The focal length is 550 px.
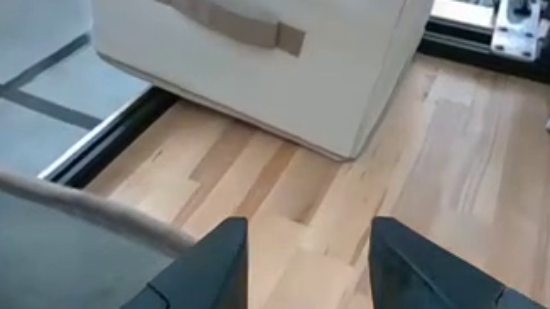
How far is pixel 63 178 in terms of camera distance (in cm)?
45.4

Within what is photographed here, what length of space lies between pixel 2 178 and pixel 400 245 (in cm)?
13.9

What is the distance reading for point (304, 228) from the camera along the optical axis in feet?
1.451

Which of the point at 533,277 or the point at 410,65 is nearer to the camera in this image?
the point at 533,277

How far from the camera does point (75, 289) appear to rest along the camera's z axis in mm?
186

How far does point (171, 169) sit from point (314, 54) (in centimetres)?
16.2

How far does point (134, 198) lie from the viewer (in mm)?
458

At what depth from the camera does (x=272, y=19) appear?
44.5 cm

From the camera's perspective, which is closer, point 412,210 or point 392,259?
point 392,259

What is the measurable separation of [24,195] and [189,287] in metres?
0.125

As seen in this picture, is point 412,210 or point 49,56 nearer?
point 412,210

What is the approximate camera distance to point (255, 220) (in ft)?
1.464

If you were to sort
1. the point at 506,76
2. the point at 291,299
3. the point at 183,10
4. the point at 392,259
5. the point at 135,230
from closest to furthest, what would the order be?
the point at 392,259 → the point at 135,230 → the point at 291,299 → the point at 183,10 → the point at 506,76

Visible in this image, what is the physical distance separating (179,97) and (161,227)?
1.393 feet

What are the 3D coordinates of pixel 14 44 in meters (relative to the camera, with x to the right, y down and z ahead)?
(-1.180, -0.496, 2.437)

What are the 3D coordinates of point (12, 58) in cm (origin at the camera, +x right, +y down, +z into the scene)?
(-114.3, -41.8, 234.6)

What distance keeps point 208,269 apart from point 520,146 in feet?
1.722

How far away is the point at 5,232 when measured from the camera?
0.186 meters

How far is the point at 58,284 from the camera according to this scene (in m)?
0.189

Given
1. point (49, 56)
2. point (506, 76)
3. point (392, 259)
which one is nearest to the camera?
point (392, 259)

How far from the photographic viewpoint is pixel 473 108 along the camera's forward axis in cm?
58.6

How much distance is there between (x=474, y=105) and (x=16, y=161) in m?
1.652

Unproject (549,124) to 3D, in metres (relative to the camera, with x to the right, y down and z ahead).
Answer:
(0.279, -0.031, 0.560)
